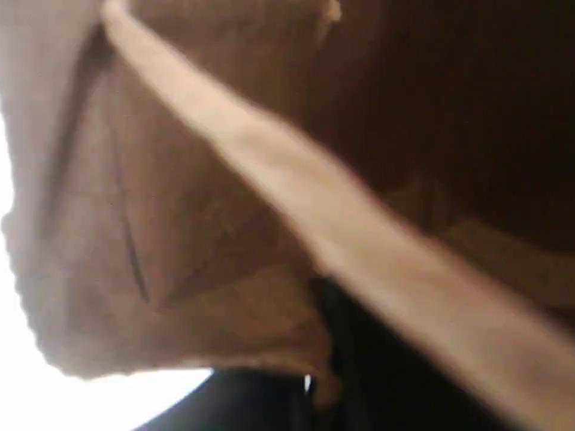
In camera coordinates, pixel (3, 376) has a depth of 26.3 cm.
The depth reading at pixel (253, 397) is 7.1 cm.
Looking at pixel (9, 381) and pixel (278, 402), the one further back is pixel (9, 381).
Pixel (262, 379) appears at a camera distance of 7.6 cm.
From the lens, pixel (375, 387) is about 7.3 cm away.
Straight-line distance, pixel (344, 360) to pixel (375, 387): 1.0 cm.
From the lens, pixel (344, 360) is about 8.2 cm away.
